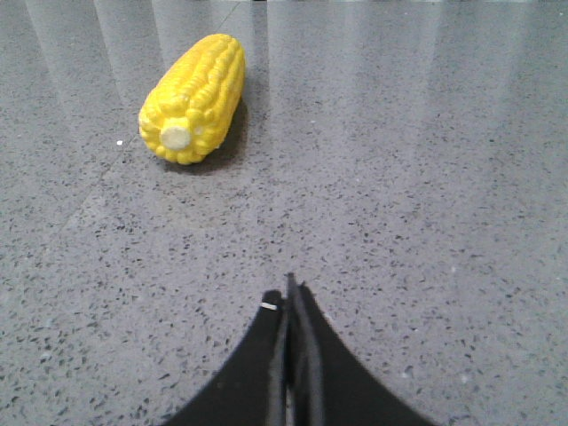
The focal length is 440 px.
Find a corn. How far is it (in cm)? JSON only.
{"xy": [186, 113], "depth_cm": 23.5}
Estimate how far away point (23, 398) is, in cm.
14.5
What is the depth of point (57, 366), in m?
0.154
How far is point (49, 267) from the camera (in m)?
0.194
